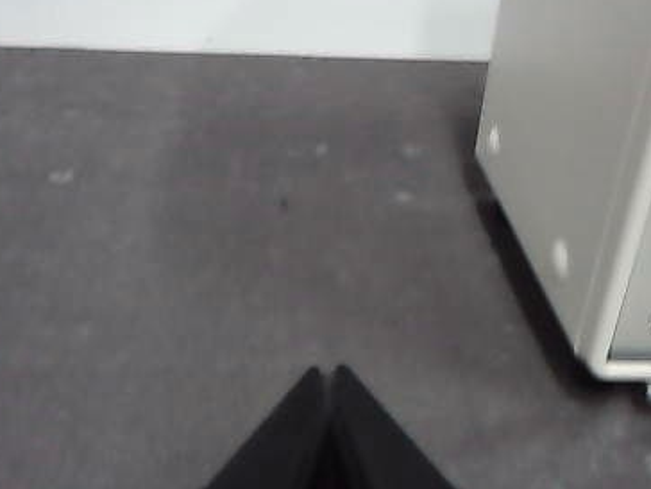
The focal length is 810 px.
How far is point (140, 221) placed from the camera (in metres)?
0.483

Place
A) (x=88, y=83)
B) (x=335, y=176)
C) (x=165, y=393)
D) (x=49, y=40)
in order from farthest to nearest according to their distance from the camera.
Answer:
1. (x=49, y=40)
2. (x=88, y=83)
3. (x=335, y=176)
4. (x=165, y=393)

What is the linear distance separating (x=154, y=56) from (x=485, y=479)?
0.524m

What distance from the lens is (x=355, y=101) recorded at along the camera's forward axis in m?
0.662

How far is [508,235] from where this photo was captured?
0.492 m

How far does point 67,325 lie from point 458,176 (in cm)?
28.1

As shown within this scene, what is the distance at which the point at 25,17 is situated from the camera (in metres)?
0.714

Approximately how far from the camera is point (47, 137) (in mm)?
573

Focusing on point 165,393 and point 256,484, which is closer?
point 256,484

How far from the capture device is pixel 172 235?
472mm

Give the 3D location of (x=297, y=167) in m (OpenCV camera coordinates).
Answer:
(-0.019, -0.053, 0.555)

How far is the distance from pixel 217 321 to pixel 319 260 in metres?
0.077

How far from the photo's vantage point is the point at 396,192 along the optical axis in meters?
0.532

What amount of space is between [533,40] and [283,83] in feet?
1.063

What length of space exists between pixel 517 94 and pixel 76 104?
0.358m

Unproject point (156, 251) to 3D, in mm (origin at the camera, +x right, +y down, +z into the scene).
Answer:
(-94, 4, 456)

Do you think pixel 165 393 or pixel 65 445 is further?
pixel 165 393

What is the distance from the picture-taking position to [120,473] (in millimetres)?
323

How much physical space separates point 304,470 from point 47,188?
451 mm

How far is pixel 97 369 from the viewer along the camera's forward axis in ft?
1.222

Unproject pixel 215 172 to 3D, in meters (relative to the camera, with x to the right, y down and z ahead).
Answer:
(-0.074, -0.048, 0.541)

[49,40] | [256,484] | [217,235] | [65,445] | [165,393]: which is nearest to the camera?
[256,484]

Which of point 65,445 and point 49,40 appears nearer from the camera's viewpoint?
point 65,445
